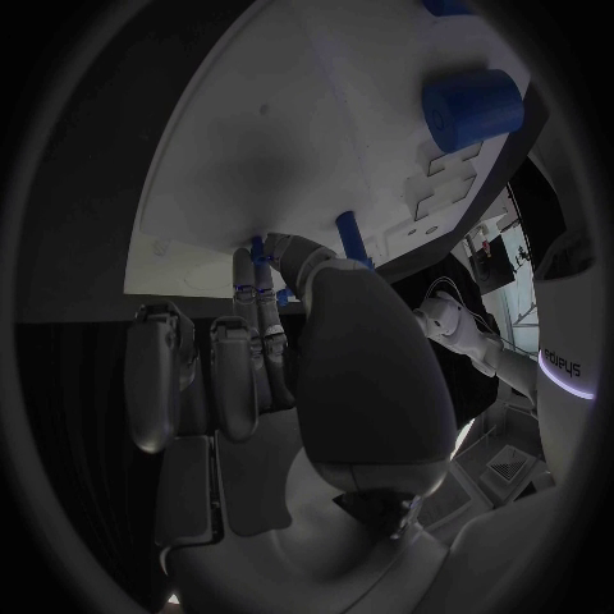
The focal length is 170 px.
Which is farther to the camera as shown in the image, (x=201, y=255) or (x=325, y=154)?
(x=201, y=255)

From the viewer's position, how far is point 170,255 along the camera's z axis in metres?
0.114

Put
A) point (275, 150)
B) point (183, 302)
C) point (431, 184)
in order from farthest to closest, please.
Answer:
point (183, 302) → point (431, 184) → point (275, 150)

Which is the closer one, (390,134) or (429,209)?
(390,134)

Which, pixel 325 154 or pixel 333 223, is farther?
pixel 333 223

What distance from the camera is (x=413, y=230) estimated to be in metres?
0.205

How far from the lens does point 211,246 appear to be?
0.354ft

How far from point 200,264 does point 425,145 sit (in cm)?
20.1

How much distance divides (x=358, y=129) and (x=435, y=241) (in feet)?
1.205

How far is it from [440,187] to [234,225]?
17.1 cm

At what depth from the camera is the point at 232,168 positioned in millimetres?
66

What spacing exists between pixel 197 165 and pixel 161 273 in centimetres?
11.2

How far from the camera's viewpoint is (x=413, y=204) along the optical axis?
12.6cm

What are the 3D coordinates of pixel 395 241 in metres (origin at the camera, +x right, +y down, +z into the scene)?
(0.138, -0.078, 0.227)

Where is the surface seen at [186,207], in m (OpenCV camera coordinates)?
(-0.061, -0.042, 0.073)

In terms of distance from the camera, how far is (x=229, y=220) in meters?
0.095

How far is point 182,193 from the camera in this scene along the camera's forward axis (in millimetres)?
65

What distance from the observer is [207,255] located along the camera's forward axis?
5.37 inches

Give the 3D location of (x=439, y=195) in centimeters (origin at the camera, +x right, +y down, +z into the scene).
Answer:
(12.7, -8.3, 11.7)

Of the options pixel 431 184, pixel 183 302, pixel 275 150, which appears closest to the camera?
pixel 275 150

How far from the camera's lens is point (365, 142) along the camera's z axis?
8.2 centimetres

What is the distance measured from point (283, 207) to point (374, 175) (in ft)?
0.239

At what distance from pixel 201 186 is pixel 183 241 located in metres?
0.038
